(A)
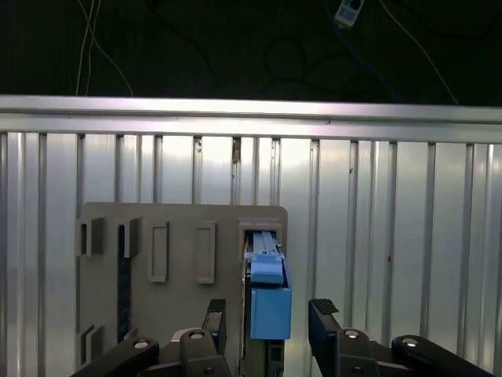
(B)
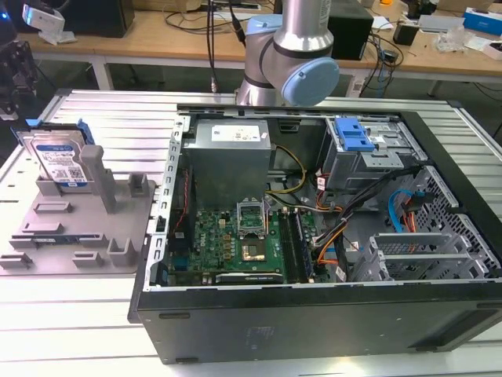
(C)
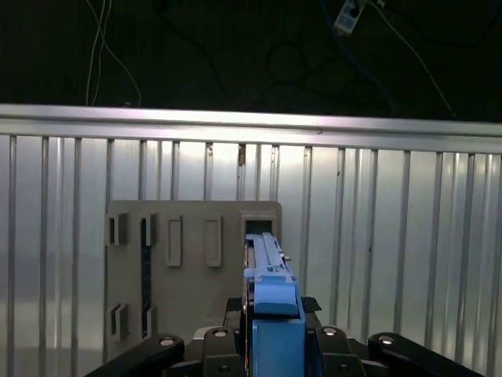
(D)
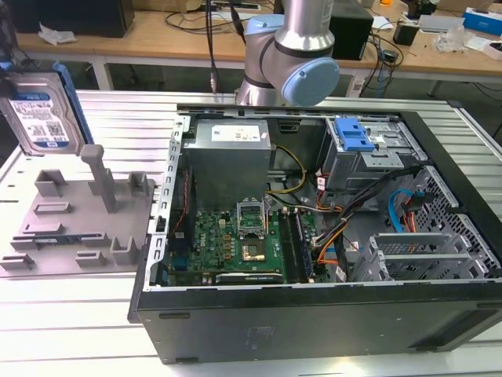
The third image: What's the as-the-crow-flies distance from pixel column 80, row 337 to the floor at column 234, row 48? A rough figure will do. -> 43 inches
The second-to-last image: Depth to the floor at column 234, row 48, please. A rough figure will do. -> 47 inches
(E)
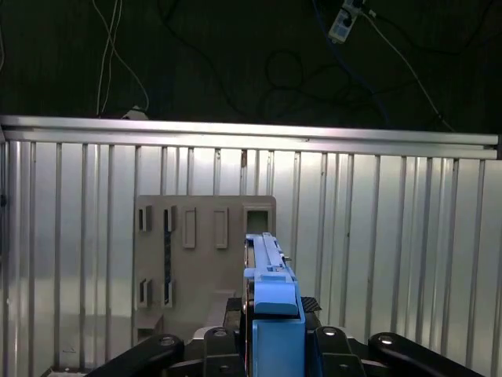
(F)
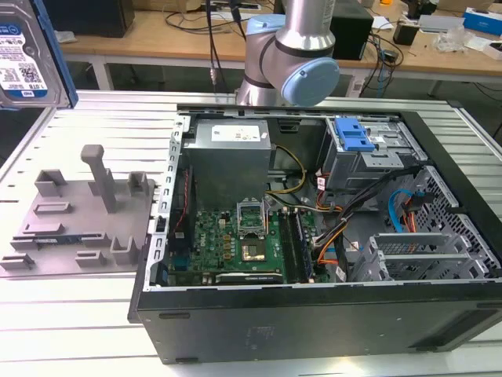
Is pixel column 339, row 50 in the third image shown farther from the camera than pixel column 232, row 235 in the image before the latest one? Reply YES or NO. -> YES
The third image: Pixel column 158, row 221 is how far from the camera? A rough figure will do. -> 14 inches
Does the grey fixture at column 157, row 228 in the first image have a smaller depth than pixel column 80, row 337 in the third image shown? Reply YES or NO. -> YES
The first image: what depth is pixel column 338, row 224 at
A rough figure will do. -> 13 inches
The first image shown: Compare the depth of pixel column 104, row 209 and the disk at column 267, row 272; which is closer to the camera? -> the disk at column 267, row 272
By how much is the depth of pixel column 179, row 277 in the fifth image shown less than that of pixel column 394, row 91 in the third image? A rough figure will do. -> 29 inches
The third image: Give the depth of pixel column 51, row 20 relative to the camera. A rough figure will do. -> 47 inches
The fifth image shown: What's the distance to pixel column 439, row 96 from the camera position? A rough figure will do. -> 50 inches
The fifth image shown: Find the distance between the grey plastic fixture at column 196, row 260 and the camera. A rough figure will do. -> 18 inches
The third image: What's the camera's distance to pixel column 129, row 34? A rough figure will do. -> 47 inches
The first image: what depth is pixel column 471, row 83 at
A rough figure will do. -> 44 inches
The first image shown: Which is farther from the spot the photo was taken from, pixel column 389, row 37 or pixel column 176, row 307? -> pixel column 389, row 37
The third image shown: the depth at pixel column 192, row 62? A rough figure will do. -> 47 inches
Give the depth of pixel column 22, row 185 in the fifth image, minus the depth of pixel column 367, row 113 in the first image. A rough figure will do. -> 6 inches
